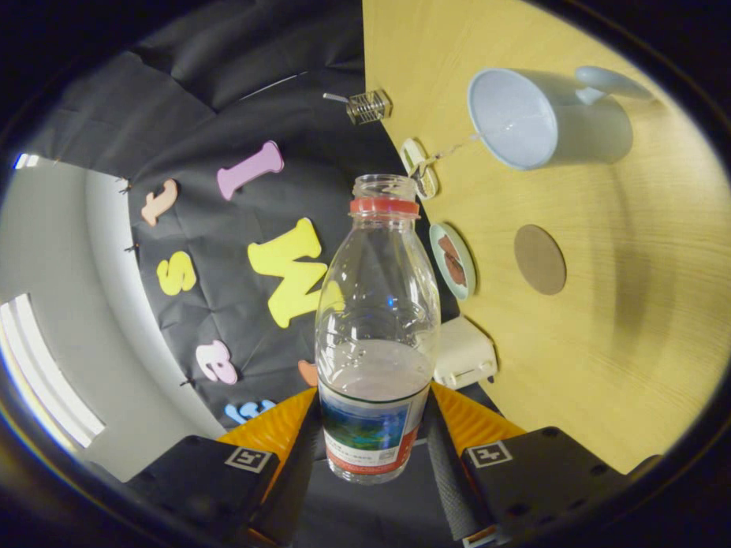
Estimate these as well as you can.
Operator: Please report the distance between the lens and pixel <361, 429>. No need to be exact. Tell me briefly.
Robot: The camera is separated from pixel <361, 429> by 4in.
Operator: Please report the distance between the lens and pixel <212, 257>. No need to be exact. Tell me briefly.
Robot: The camera is separated from pixel <212, 257> by 37in.
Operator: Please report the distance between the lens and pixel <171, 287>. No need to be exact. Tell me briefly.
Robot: The camera is separated from pixel <171, 287> by 40in.
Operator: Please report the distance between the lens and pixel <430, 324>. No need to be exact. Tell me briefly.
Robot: The camera is separated from pixel <430, 324> by 4in.
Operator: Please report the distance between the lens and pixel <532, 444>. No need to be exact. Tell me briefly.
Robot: The camera is separated from pixel <532, 444> by 2in.
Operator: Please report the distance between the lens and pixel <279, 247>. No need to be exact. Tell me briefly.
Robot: The camera is separated from pixel <279, 247> by 34in.
